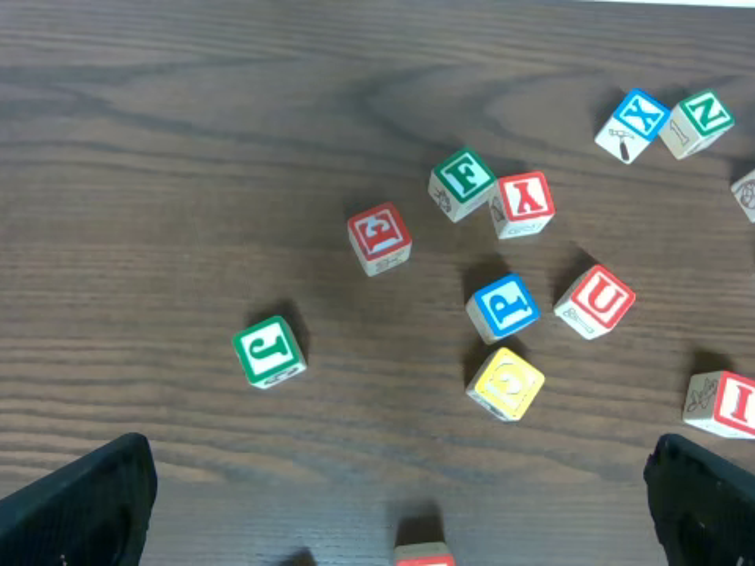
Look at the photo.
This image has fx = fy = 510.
[request] Moving left or right — which one takes the gripper away from the umbrella-marked cube at 461,183?
[A] left
[B] right
[reply] A
[request] In the photo, does the green-edged cube at 269,352 sit to the right or to the left of the fingertips?
[A] right
[B] left
[reply] B
[request] With the green-edged cube at 269,352 as the goal, is the required motion of the block at 727,407 to the left or to the right in the image?
[A] left
[B] right
[reply] A
[request] Tell me whether the block at 727,407 needs to go down or up in the image to reach the umbrella-marked cube at 461,183.
[A] up
[B] down
[reply] A
